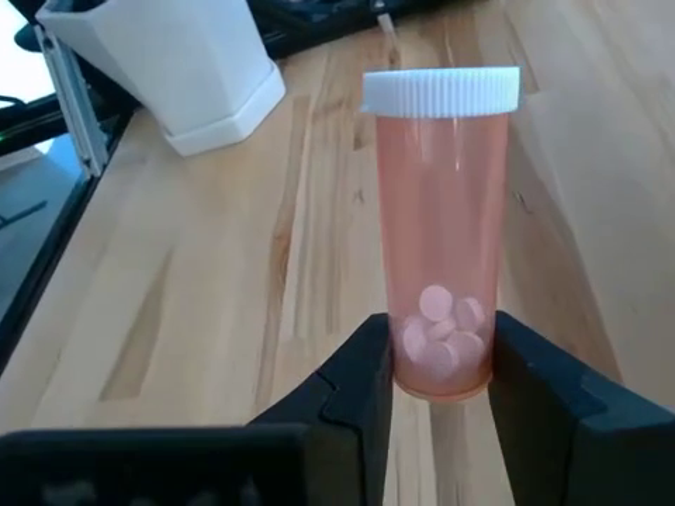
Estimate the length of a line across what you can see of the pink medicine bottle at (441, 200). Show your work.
Physical size ≈ 6.2 cm
Endpoints: (441, 69), (441, 401)
Size in pixels = 401 - 69 = 332 px
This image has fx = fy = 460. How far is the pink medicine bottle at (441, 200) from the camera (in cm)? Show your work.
Depth = focal length · physical size / size in pixels = 460 · 6.2 / 332 = 8.6 cm
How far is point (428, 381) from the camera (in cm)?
9.0
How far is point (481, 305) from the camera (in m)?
0.088
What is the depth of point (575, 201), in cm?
26.2
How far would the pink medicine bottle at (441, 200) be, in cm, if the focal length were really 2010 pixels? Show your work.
Depth = focal length · physical size / size in pixels = 2010 · 6.2 / 332 = 37.5 cm
